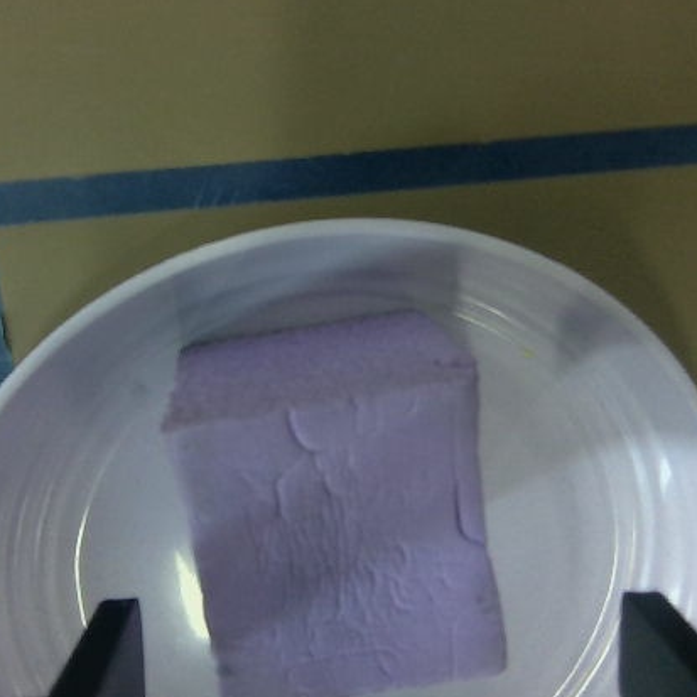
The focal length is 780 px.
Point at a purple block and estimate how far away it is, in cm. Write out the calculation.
Position in the image: (321, 441)
Opposite edges: (193, 538), (478, 484)
Size in the image = √((478 − 193)² + (538 − 484)²) = 290 px
Real size ≈ 5.2 cm
Distance = focal length × real size ÷ size in the image = 780 × 5.2 ÷ 290 = 14.0 cm
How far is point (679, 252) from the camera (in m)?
0.201
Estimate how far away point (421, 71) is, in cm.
18.3
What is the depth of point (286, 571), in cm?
14.0
